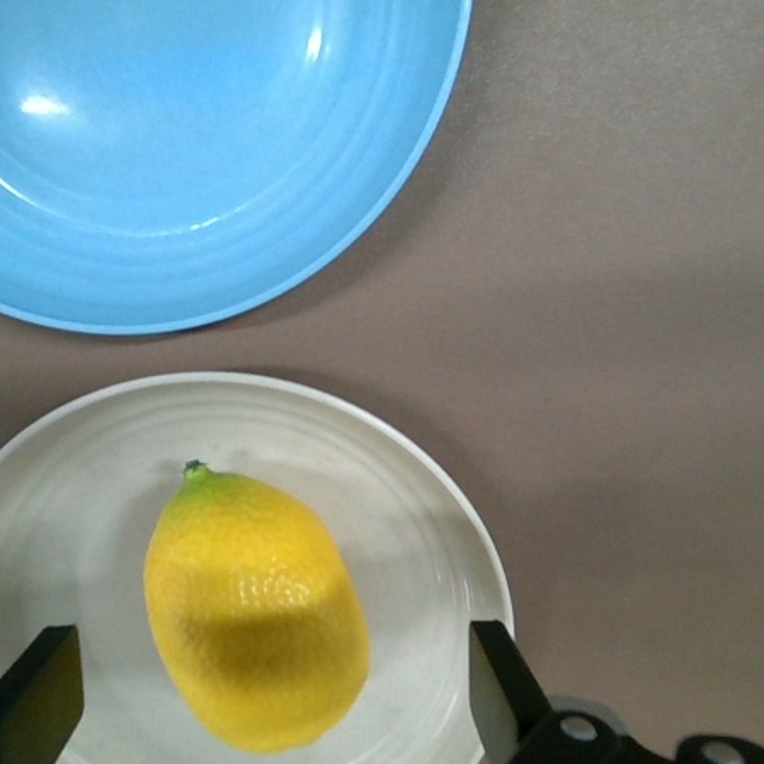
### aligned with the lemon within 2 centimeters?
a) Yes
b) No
a

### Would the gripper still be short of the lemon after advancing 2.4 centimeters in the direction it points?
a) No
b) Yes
a

